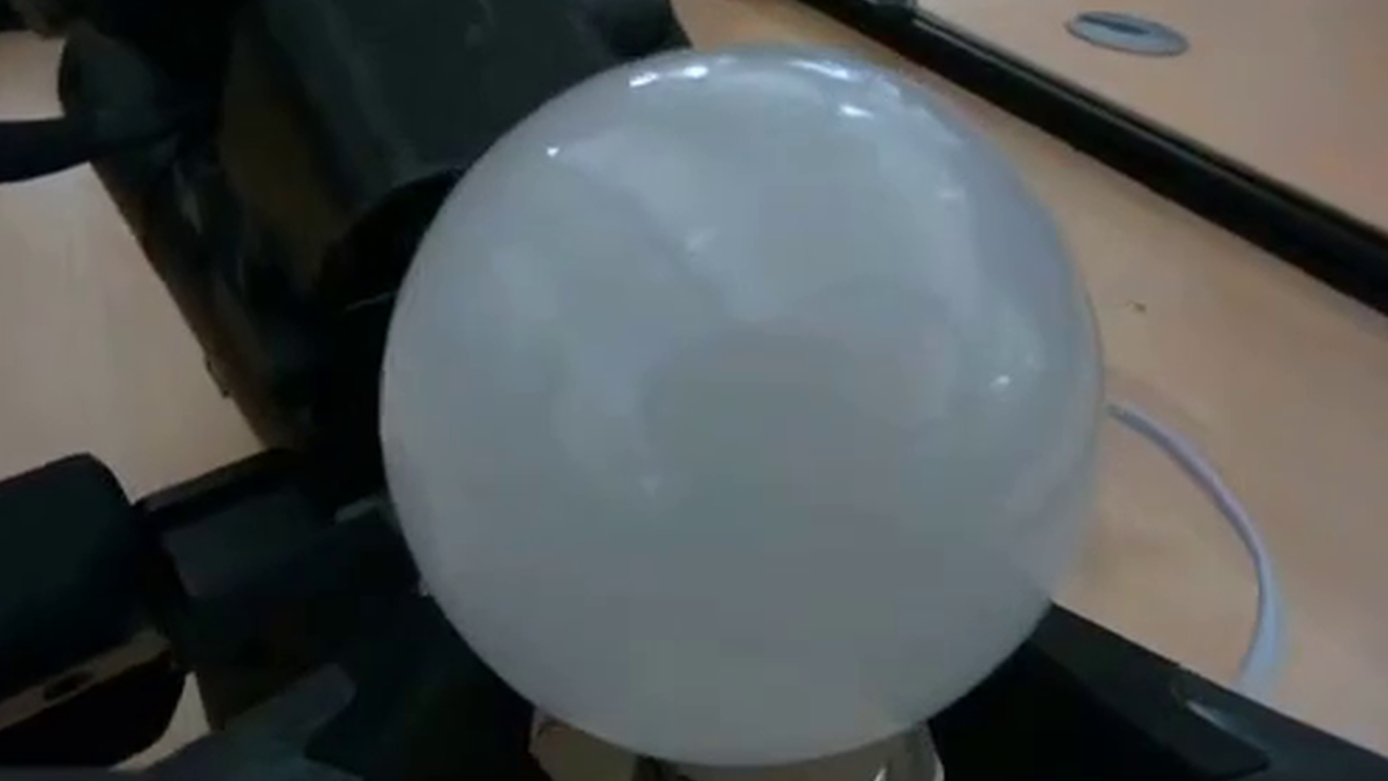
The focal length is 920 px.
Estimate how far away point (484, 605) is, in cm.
7.3
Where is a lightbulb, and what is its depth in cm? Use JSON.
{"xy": [743, 400], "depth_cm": 6.6}
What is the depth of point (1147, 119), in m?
0.454
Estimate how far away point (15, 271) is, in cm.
32.1
